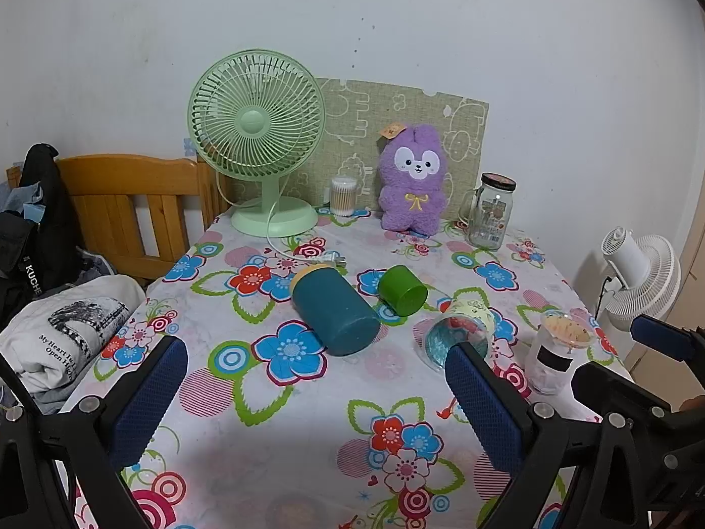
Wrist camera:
Up or down in the image: which way must the small green cup at pixel [402, 290] move to reach the green desk fan?

up

The pale yellow paper cup at pixel [458, 332] is staying where it is; to get the purple plush there, must it go farther from the camera or closer to it?

closer

The pale yellow paper cup at pixel [458, 332] stays put; if you carried the dark teal cup at pixel [334, 310] there, would you move it right or left across the image?

right

quick one: in the image, would the cotton-swab jar go down or up to get to the dark teal cup at pixel [334, 310]?

down

For the pale yellow paper cup at pixel [458, 332] to end up at the green desk fan, does it shift right or left?

left

Hey, can you tell me if the dark teal cup at pixel [334, 310] is narrower than 3 cm? Write 1 for yes and 0 for no.

0

